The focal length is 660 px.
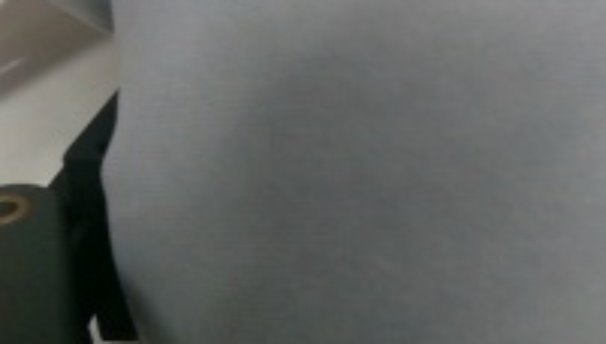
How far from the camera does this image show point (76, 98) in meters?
0.13

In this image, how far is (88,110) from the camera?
5.09 inches

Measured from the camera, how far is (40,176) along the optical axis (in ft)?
0.42

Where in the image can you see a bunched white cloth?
[462,170]

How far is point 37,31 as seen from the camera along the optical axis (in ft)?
0.41

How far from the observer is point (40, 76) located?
5.10 inches
